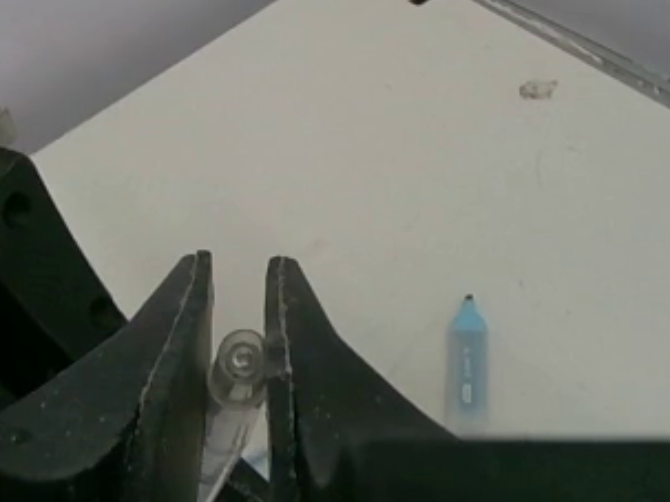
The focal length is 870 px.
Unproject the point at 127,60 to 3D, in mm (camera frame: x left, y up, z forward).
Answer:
(200, 183, 809)

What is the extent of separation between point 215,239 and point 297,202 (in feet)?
0.222

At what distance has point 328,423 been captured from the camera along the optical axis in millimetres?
82

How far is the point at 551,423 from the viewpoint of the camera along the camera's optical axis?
1.750ft

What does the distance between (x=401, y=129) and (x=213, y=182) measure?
0.503 feet

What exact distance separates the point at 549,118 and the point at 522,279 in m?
0.149

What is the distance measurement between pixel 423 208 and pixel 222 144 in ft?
0.577

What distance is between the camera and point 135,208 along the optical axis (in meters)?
0.669

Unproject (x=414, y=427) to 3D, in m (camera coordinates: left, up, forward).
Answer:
(-0.007, -0.016, 0.082)

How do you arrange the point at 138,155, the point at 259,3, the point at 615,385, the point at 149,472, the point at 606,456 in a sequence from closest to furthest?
1. the point at 606,456
2. the point at 149,472
3. the point at 615,385
4. the point at 138,155
5. the point at 259,3

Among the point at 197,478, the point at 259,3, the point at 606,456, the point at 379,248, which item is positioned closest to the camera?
the point at 606,456

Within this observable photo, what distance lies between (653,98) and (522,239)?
171 millimetres

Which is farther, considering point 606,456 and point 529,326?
point 529,326

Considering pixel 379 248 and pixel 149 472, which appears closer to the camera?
pixel 149 472

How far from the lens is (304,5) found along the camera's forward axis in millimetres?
784

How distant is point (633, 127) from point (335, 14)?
278mm

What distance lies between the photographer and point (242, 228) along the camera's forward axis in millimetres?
646

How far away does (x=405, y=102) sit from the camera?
2.289 ft

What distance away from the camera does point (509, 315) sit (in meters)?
0.578

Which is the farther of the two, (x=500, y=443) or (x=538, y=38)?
(x=538, y=38)

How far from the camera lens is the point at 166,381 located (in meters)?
0.093

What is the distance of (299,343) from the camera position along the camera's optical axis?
0.105 m

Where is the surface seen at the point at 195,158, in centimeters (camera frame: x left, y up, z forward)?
(11.3, 7.5, 69.2)
